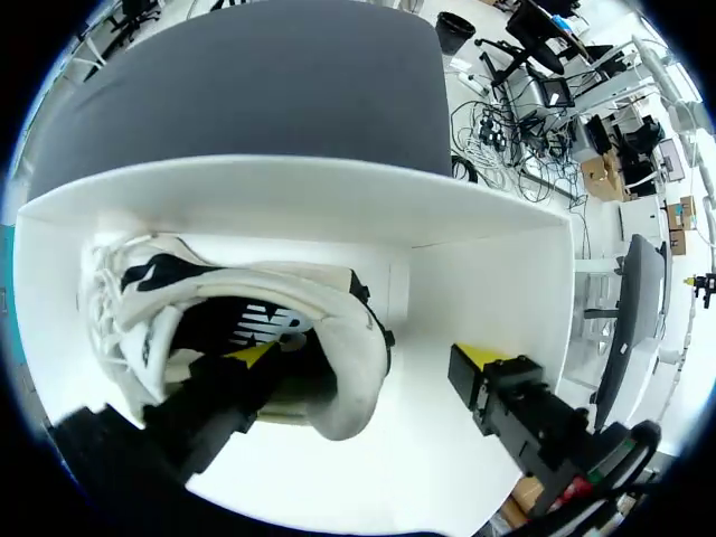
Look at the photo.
**Tell me the distance from the camera to the point at [378, 406].
(A) 185 mm (B) 307 mm**
A

**Based on this photo, what's the distance between the point at [546, 302] and the point at [378, 406]?
(A) 63 mm (B) 38 mm (C) 177 mm (D) 106 mm**
C

**Which is closer to where the photo was taken from, the point at [412, 305] or the point at [546, 302]?
(A) the point at [546, 302] (B) the point at [412, 305]**
A

**Which is closest to the camera between the point at [395, 151] and the point at [526, 320]?
(A) the point at [395, 151] (B) the point at [526, 320]**
B

**In this picture, how far from the camera is the point at [440, 92]?
(A) 201 mm (B) 331 mm**
A

**What's the distance from my viewpoint to the point at [361, 455]?
(A) 98 mm (B) 328 mm (C) 179 mm (D) 54 mm**
C

